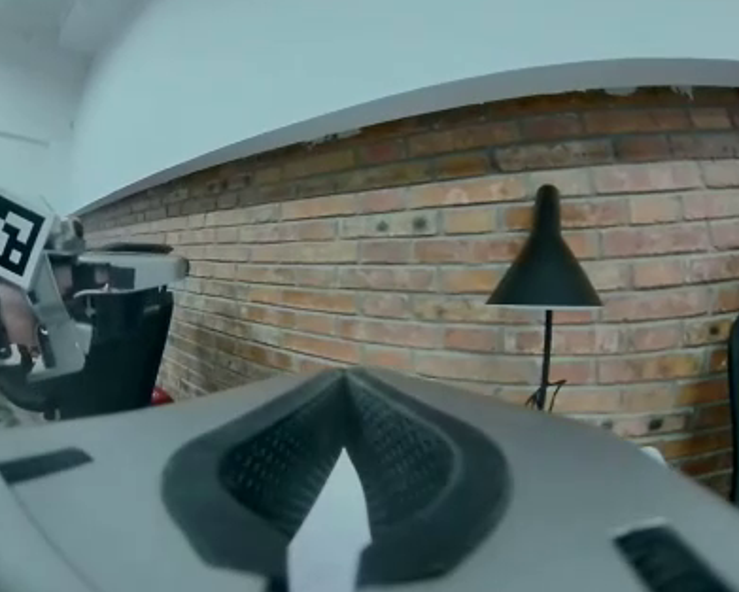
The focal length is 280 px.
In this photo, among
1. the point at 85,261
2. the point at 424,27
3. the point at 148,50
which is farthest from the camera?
the point at 148,50

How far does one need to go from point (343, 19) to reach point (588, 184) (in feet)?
2.064

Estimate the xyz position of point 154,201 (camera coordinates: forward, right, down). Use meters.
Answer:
(1.062, -1.009, -0.398)

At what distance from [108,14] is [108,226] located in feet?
6.422

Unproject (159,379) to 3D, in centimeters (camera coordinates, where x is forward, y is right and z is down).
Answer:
(114.4, -94.7, 43.2)

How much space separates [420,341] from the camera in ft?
2.059

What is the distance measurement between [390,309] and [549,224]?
1.209 ft

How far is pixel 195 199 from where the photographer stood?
913mm

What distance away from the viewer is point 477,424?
0.250 ft

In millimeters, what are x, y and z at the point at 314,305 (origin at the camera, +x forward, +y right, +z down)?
(729, -139, 26)

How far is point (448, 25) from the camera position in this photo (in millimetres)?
369

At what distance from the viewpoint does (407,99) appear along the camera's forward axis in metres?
0.451

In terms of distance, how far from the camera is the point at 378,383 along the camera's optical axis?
0.341ft

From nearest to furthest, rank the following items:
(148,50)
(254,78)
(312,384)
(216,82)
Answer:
(312,384) → (254,78) → (216,82) → (148,50)

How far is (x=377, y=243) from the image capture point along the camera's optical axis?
0.640 metres

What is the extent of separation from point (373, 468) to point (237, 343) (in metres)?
0.882

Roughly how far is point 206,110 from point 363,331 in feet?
2.572

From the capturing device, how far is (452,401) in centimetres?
9.0

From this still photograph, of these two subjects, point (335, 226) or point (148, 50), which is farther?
point (148, 50)

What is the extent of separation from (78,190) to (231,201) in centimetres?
170.6

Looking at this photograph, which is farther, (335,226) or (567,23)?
(335,226)

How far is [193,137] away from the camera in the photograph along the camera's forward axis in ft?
2.240

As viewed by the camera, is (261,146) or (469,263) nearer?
(469,263)
